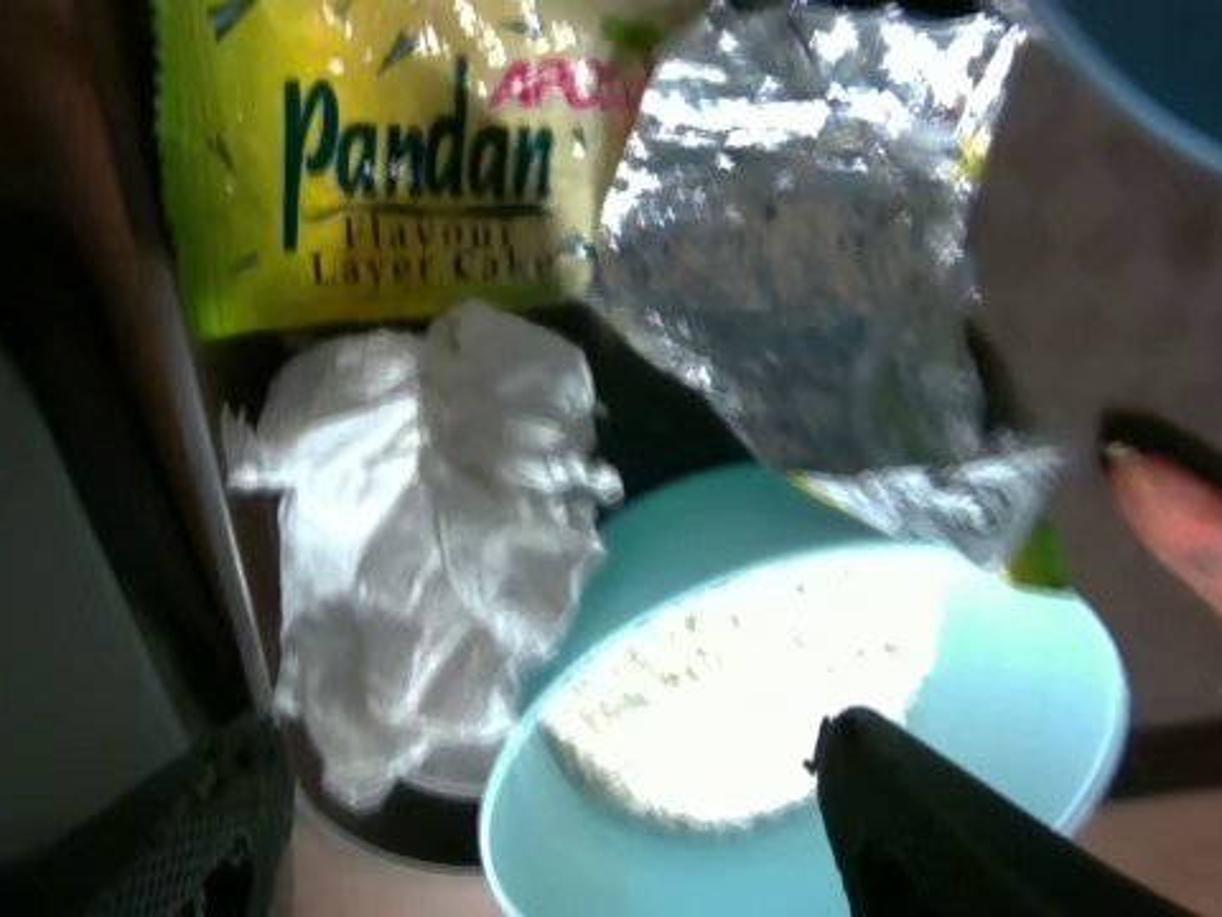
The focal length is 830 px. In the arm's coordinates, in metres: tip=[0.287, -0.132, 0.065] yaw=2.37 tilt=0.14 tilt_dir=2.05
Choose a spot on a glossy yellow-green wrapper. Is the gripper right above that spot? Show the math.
Glossy yellow-green wrapper: pixel (393, 131)
Spot straight below the gripper: (521, 632)
Offset right in the picture ~ -0.013 m
Offset up in the picture ~ 0.060 m
Picture right, in the arm's axes = (cos(yaw), sin(yaw)) = (cos(2.37), sin(2.37)) = (-0.717, 0.697)
Picture up, in the arm's axes = (-sin(yaw), cos(yaw)) = (-0.697, -0.717)
Move = offset right * picture right + offset up * picture up = -0.013 * (-0.717, 0.697) + 0.060 * (-0.697, -0.717) = (-0.032, -0.052) m
Goal = tip + move = (0.287, -0.132) + (-0.032, -0.052) = (0.255, -0.184) m
Distance to move = sqrt((-0.032)**2 + (-0.052)**2) = 0.061 m
Lined up (within 0.02 m)? 0.061 >= 0.02, so no
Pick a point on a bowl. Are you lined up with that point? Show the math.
Bowl: pixel (1019, 711)
Spot straight below the gripper: (521, 632)
Offset right in the picture ~ 0.105 m
Offset up in the picture ~ -0.050 m
Picture right, in the arm's axes = (cos(yaw), sin(yaw)) = (cos(2.37), sin(2.37)) = (-0.717, 0.697)
Picture up, in the arm's axes = (-sin(yaw), cos(yaw)) = (-0.697, -0.717)
Move = offset right * picture right + offset up * picture up = 0.105 * (-0.717, 0.697) + (-0.050) * (-0.697, -0.717) = (-0.040, 0.109) m
Goal = tip + move = (0.287, -0.132) + (-0.040, 0.109) = (0.247, -0.023) m
Distance to move = sqrt((-0.040)**2 + 0.109**2) = 0.116 m
Lined up (within 0.02 m)? 0.116 >= 0.02, so no
